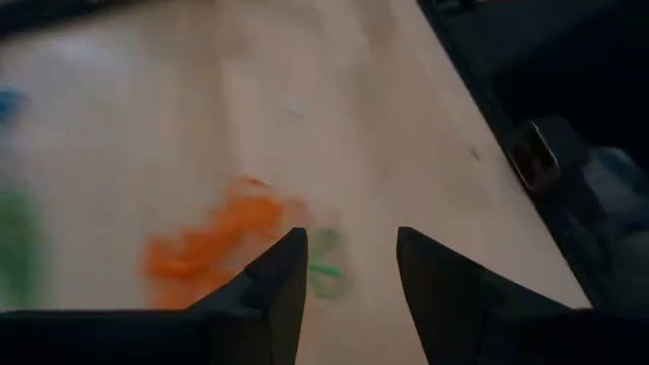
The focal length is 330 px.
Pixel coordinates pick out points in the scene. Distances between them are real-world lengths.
<question>How far is the point at [523, 258] to the point at [161, 56]? Answer in a sentence.</question>
<answer>The estimated distance from the point at [161, 56] to the point at [523, 258] is 46.6 centimeters.</answer>
<question>What's the camera's distance to the point at [509, 149]? Answer in a sentence.</question>
<answer>From where the picture was taken, the point at [509, 149] is about 28.7 centimeters away.</answer>
<question>Which sits in front relative to the camera, the point at [208, 268] or the point at [206, 310]? Answer in a sentence.</question>
<answer>Comparing the point at [208, 268] and the point at [206, 310], the smaller distance from the camera belongs to the point at [206, 310].</answer>
<question>Depth ordering question: the point at [234, 285] in front of the point at [523, 258] relative to the camera? True or false?</question>
<answer>true</answer>
<question>Can you tell how far the point at [161, 56] is from the camera? Tell me briefly.</question>
<answer>The depth of the point at [161, 56] is 42.4 centimeters.</answer>
<question>At what distance from the camera does the point at [293, 288] appear? Use a full sentence.</question>
<answer>The camera's distance to the point at [293, 288] comes out to 8.0 centimeters.</answer>
